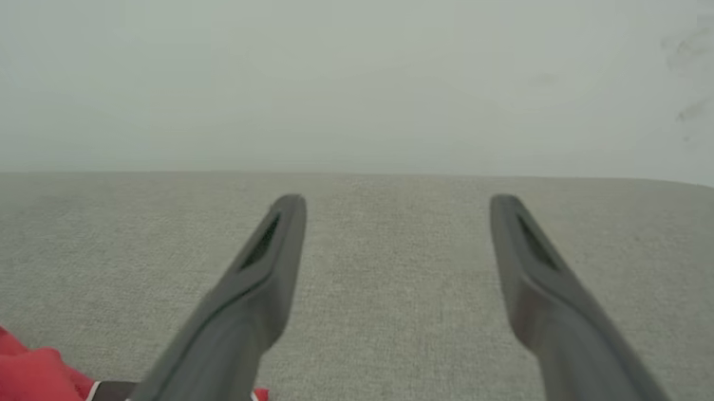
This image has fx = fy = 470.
<question>depth of the spot at <347, 45>
(A) 62 centimetres
(B) 108 centimetres</question>
<answer>A</answer>
<question>Tell me how far into the scene the spot at <328, 301> sits, measured from the camera.
(A) 58 centimetres
(B) 31 centimetres</question>
<answer>B</answer>
<question>which one is more distant the spot at <397, 148> or the spot at <591, 3>
(A) the spot at <591, 3>
(B) the spot at <397, 148></question>
<answer>B</answer>
